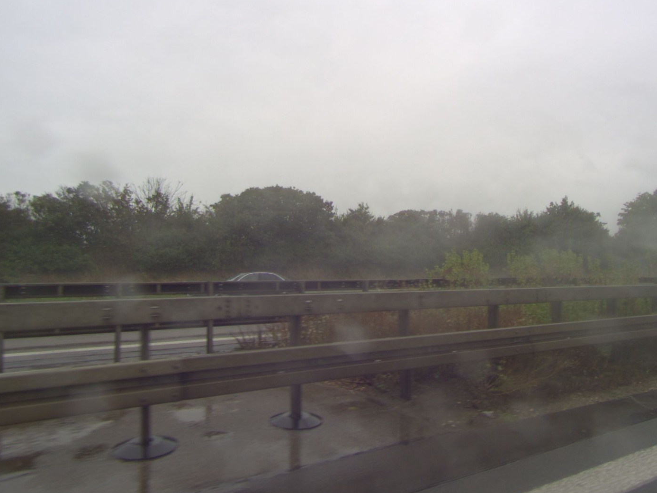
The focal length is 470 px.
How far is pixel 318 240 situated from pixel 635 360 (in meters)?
27.7

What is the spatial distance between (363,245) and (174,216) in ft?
44.9

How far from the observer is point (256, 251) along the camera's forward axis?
3053 cm

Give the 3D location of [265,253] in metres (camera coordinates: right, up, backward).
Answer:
(-4.16, -0.45, -30.38)

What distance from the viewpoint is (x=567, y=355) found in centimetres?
649

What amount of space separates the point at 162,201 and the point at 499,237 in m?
31.0

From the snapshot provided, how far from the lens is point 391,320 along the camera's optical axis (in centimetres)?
603

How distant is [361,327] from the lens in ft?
20.7

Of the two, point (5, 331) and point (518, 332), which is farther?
point (518, 332)

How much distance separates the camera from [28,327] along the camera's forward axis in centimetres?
307

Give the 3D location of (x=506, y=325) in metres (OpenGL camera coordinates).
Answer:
(1.99, -0.85, -5.27)

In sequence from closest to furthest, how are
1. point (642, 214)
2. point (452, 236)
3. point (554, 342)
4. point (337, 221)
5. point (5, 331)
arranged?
point (5, 331) → point (554, 342) → point (337, 221) → point (452, 236) → point (642, 214)

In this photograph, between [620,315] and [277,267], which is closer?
[620,315]

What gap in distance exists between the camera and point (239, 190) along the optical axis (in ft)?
109

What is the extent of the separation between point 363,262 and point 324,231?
3940 millimetres

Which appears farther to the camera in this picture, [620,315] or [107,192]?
[107,192]

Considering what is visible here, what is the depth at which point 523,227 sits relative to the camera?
148ft

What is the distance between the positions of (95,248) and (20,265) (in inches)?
149

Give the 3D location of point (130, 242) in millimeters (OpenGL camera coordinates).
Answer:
(-11566, 217, -27066)

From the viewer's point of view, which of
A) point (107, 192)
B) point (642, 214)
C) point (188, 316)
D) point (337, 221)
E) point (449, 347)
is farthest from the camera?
point (642, 214)

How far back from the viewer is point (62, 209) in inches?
989

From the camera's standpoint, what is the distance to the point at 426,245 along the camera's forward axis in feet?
126

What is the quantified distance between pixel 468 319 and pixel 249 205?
26494 millimetres
